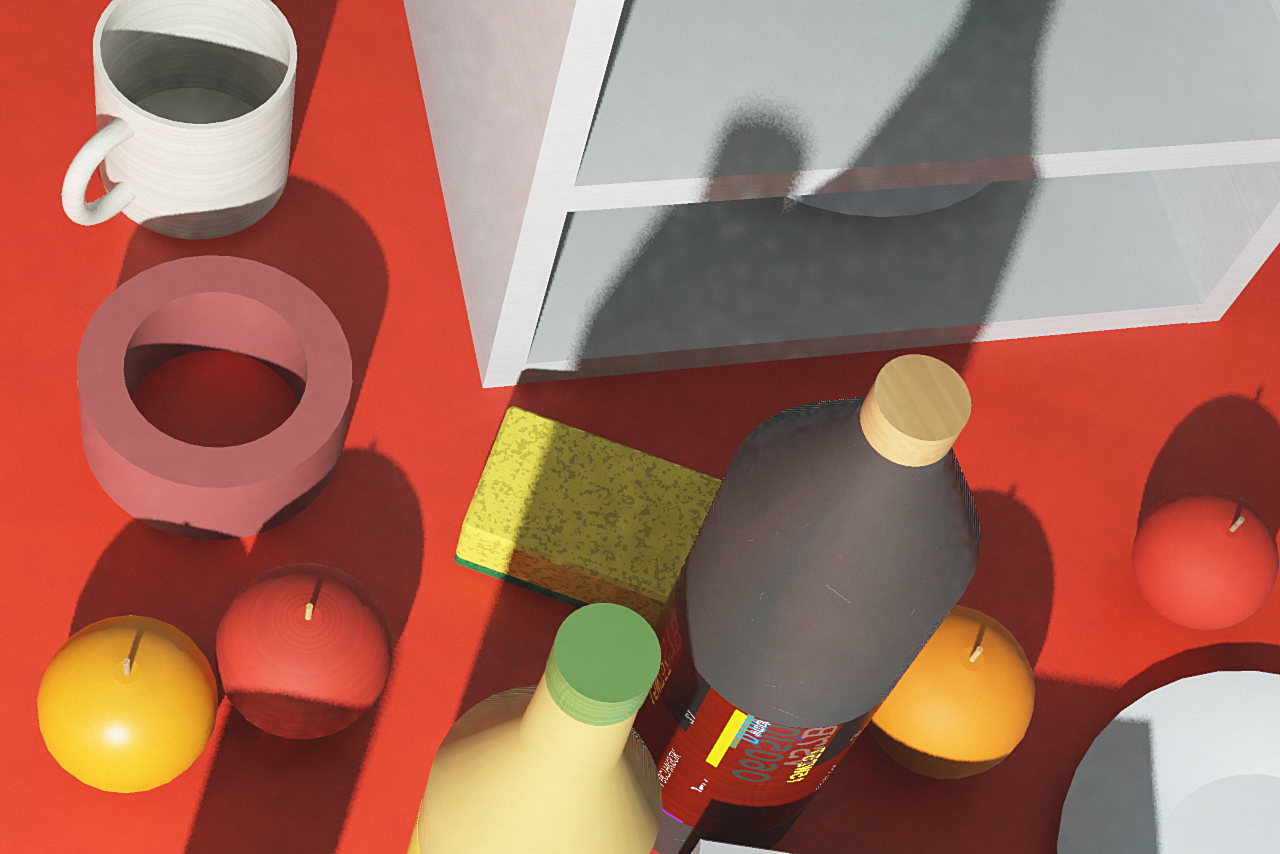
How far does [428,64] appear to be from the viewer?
3.396 feet

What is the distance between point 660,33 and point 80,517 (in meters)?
0.32

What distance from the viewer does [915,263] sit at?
104.1 cm

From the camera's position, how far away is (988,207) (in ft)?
3.50

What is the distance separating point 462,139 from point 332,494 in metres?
0.17

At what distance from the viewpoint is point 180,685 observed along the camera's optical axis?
2.705 ft

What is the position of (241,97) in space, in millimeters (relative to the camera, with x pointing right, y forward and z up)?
(-190, 1029, 157)

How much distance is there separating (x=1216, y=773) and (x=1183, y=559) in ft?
0.31

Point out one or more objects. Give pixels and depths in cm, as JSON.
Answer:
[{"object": "bottle", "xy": [807, 601], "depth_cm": 68.6}]

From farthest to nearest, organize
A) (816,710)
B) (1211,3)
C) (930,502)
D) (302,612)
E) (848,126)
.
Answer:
(1211,3) → (848,126) → (302,612) → (816,710) → (930,502)

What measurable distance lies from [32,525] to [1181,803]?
19.95 inches

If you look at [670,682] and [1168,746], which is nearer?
[670,682]

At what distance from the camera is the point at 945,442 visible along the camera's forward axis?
64.3cm

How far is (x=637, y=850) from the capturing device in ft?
2.24

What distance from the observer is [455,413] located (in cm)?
97.3

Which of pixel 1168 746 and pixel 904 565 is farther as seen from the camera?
pixel 1168 746

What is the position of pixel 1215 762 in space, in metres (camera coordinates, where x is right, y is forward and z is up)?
(0.253, 0.950, -0.147)

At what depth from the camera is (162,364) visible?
95.7cm
